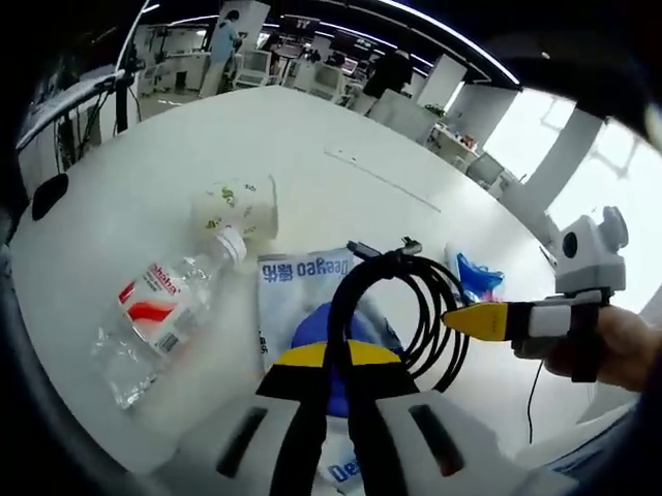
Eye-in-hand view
Query: what's the real distance the blue packet seen at x=474, y=278 to the tipped paper cup seen at x=238, y=207
Report lengths in inches.
Result: My estimate is 13.5 inches.
Query: How far back from the lens is the tipped paper cup seen at x=238, y=207? Report lengths in inches.
Result: About 6.8 inches.
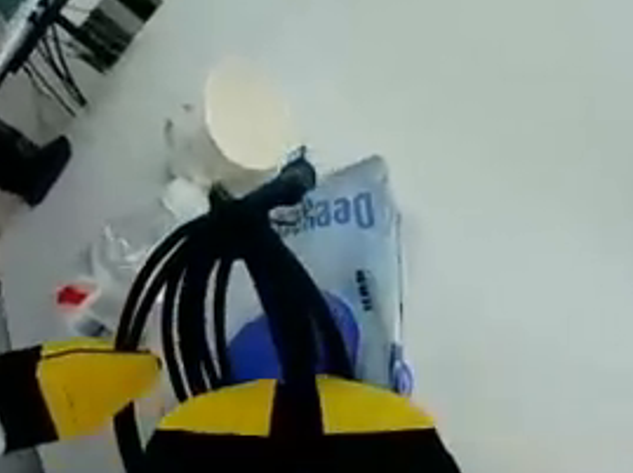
Query: what's the real distance the spot at x=125, y=278 to the spot at x=375, y=123
Report lengths in inches.
Result: My estimate is 6.5 inches.
Query: How far back from the lens is the spot at x=368, y=29? Report lengths in inches.
Result: About 12.2 inches.
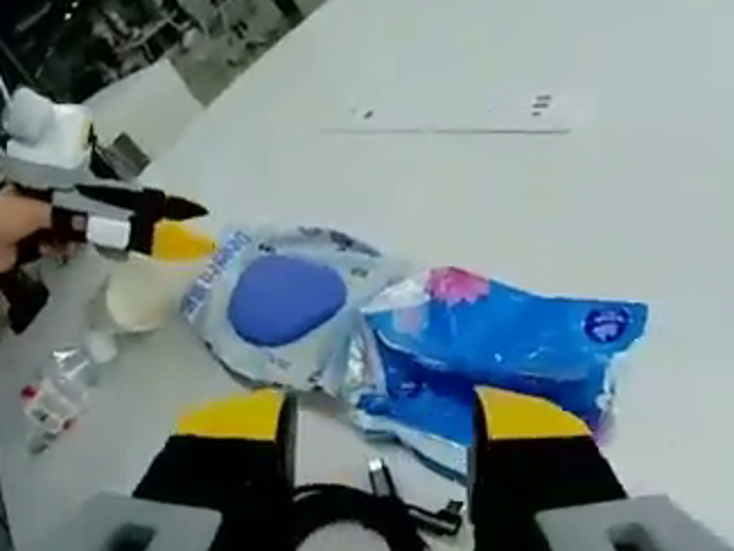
Query: what's the real distance the small bottle seen at x=53, y=385 to the wipes pack seen at x=276, y=301
Report lengths in inches.
Result: My estimate is 9.6 inches.
Query: How far back from the lens is the wipes pack seen at x=276, y=301? Report lengths in inches.
Result: About 13.3 inches.
